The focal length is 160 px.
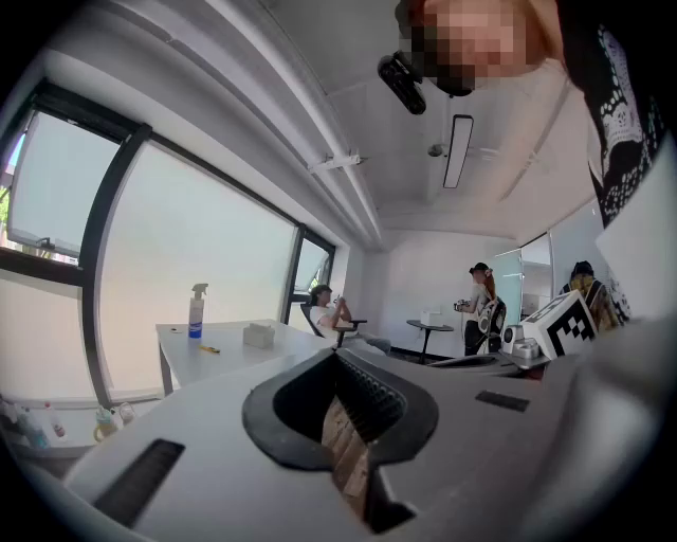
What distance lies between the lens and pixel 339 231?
210.7cm

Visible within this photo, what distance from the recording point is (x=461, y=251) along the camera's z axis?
2.561m

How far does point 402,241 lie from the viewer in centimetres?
303.5

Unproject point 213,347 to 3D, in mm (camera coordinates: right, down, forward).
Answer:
(-496, 311, 517)

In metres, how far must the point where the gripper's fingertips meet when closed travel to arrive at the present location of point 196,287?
0.717

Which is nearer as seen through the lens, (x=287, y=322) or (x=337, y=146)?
(x=337, y=146)

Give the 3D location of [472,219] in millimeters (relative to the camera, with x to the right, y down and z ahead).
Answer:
(2730, -1030, 2537)

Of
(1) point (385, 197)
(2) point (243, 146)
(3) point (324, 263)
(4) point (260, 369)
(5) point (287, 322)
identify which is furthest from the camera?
(1) point (385, 197)

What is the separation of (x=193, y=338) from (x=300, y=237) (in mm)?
1485

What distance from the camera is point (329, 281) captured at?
2.523 metres

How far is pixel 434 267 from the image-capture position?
2.729 m

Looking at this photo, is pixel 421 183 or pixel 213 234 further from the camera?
pixel 421 183

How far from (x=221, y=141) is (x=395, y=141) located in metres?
2.229

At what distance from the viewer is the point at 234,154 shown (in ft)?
2.450

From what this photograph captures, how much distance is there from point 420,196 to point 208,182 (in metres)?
3.514

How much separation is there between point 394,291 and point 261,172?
279.9 cm

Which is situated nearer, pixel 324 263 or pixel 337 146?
pixel 337 146

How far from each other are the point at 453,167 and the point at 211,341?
9.017ft

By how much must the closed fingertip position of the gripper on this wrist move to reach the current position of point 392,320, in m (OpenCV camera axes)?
(1.080, 0.881, 2.752)

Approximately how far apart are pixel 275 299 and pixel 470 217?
3.734m

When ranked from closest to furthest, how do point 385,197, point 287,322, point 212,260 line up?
point 212,260 < point 287,322 < point 385,197

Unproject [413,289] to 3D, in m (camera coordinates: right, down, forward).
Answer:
(1.456, 0.347, 2.818)

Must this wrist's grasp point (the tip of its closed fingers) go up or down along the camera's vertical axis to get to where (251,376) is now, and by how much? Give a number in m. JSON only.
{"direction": "down", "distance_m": 0.275}

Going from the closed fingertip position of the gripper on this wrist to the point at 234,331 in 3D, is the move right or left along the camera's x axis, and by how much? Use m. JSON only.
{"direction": "left", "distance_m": 0.553}

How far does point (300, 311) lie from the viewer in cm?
202.0

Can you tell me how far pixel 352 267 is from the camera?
8.791 ft

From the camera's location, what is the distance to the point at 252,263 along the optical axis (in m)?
1.369
